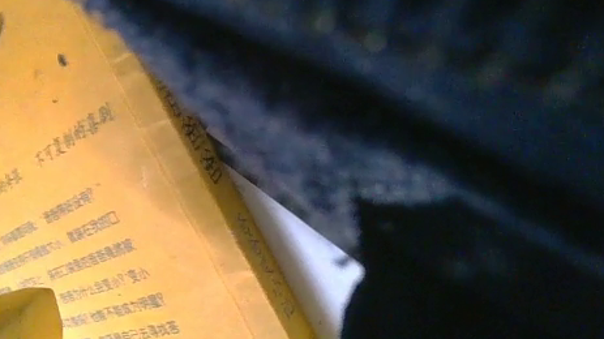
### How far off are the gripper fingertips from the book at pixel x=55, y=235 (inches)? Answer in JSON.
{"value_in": 2.6}

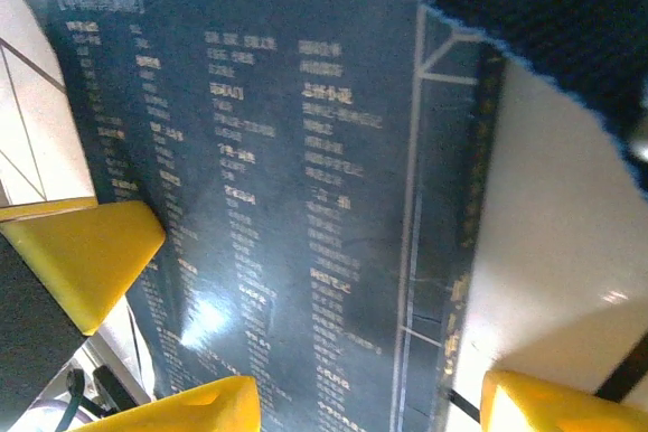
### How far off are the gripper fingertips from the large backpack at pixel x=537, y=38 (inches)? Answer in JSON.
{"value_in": 2.9}

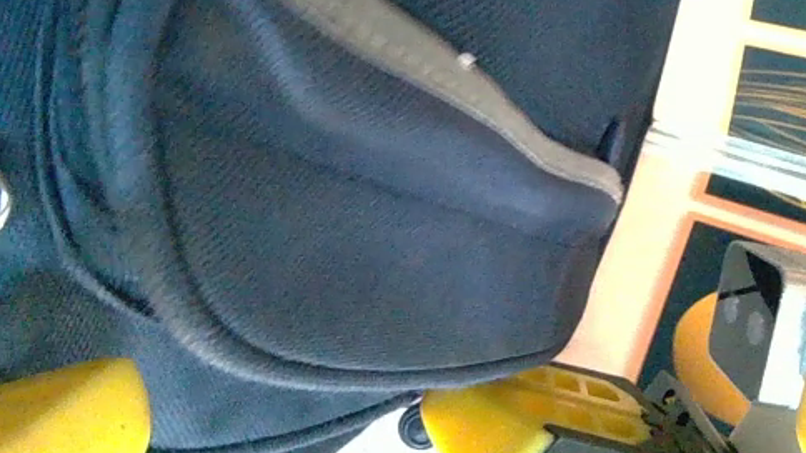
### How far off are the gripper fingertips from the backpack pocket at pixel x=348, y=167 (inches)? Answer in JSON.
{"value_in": 2.0}

